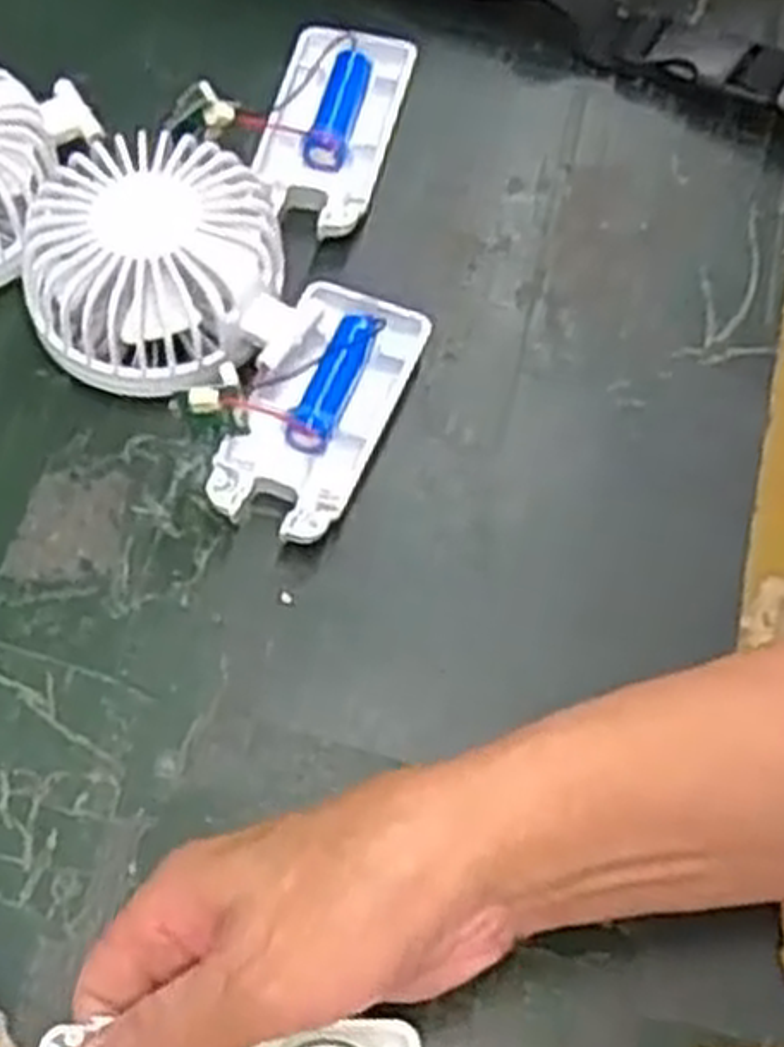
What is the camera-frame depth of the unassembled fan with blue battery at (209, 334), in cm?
42.2
